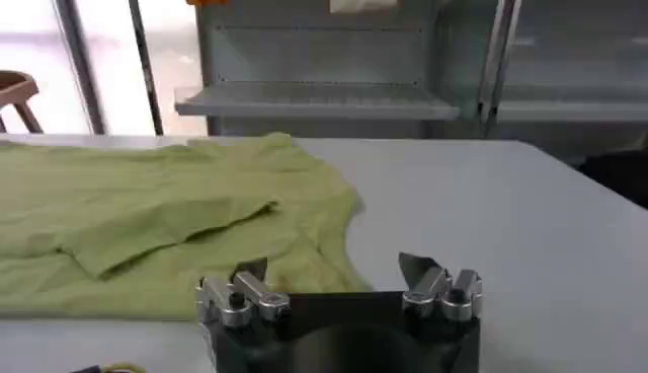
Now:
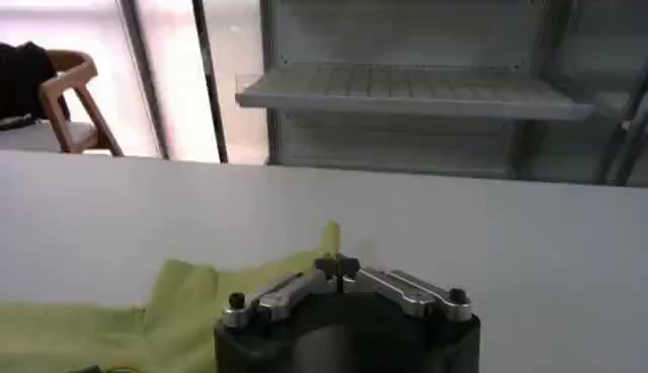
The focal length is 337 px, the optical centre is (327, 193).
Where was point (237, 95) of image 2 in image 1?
[176, 105]
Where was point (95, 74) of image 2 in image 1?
[37, 92]
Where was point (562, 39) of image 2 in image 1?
[445, 61]
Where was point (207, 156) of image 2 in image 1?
hidden
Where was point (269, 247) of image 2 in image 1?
[186, 170]
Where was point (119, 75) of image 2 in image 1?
[62, 95]
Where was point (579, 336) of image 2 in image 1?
[353, 193]
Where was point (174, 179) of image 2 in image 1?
[121, 144]
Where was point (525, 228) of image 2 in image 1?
[353, 158]
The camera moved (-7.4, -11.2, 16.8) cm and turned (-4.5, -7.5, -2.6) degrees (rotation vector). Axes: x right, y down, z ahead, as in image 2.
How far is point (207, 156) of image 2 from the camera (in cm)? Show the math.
In image 1: hidden, so can't triangulate
Depth ≈ 176.0 cm
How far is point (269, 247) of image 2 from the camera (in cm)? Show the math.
In image 1: (186, 170)
Lens distortion: small
With the camera's turn undone = (186, 170) rotated by (4.5, 7.5, 2.6) degrees = (236, 140)
Disparity in y = 140 - 247 = -107 px
Pixels from centre = 140 - 193 = -53 px
Depth = (focal length × move down - pixels from centre × move ahead) / disparity = (337 × (-11.2) - (-53) × 16.8) / (-107) = (-3774.4 - (-890.4)) / (-107) = -2884 / (-107) = 27.0 cm
